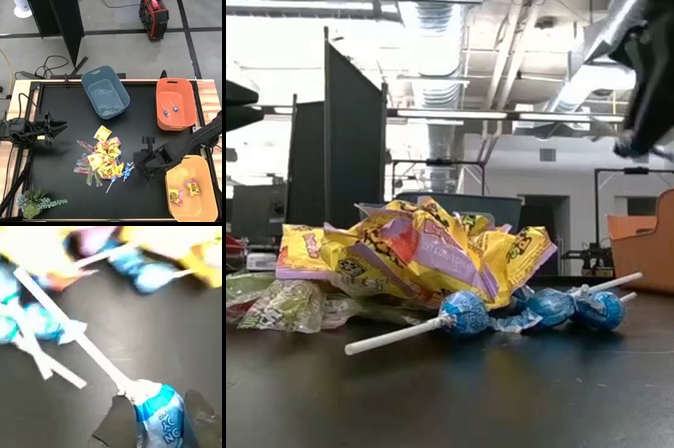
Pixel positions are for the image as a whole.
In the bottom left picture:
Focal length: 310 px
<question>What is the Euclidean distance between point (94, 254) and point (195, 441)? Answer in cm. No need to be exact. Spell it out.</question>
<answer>Seventeen centimetres</answer>
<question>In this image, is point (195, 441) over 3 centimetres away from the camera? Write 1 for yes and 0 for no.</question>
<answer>1</answer>
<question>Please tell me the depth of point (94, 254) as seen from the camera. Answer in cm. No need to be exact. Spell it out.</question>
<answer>Twenty-two centimetres</answer>
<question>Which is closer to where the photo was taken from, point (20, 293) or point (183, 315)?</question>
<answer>Point (20, 293)</answer>
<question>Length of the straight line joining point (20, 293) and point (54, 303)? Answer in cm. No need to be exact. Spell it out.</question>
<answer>Two centimetres</answer>
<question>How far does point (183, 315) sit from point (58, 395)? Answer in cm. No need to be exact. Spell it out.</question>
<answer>Eleven centimetres</answer>
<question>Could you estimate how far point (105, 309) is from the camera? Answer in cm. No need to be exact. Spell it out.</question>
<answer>Twenty-two centimetres</answer>
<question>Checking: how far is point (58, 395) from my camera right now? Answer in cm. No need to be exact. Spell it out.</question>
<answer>Twenty-one centimetres</answer>
